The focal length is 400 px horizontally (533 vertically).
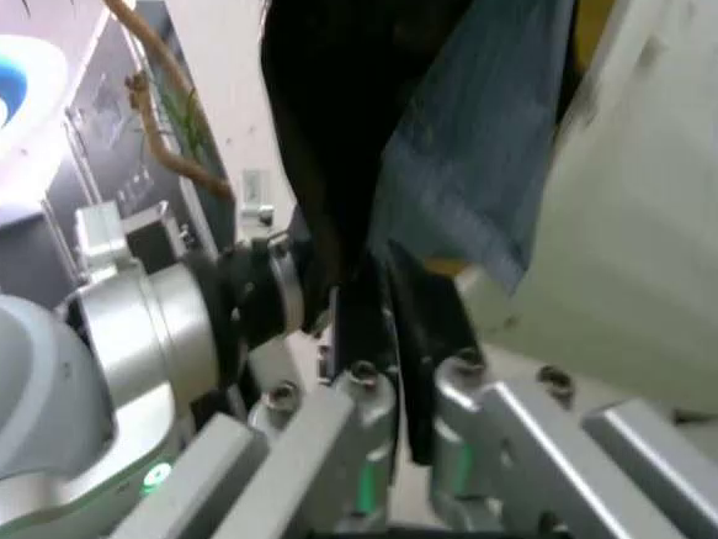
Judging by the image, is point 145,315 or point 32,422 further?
point 145,315

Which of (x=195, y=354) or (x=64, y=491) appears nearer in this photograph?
(x=64, y=491)

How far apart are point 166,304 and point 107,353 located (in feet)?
0.112

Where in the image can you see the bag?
[334,114]

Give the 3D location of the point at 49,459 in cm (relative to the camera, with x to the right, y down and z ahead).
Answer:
(-13.1, 6.0, 16.3)

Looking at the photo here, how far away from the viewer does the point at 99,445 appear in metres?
0.181

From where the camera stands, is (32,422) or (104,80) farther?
(104,80)

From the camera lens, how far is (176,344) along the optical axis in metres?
0.209

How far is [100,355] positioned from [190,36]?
693 mm

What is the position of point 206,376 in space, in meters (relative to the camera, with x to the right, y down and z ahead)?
(-0.085, 0.045, 0.219)

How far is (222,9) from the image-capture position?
68.3 cm

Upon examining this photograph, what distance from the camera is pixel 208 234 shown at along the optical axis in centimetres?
154.3

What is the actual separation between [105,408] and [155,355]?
29mm

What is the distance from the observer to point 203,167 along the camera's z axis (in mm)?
1351

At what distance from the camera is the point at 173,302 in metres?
0.215

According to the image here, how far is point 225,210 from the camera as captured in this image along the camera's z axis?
1.491 meters

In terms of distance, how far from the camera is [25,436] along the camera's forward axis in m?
0.158

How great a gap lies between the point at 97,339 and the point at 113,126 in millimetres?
1861
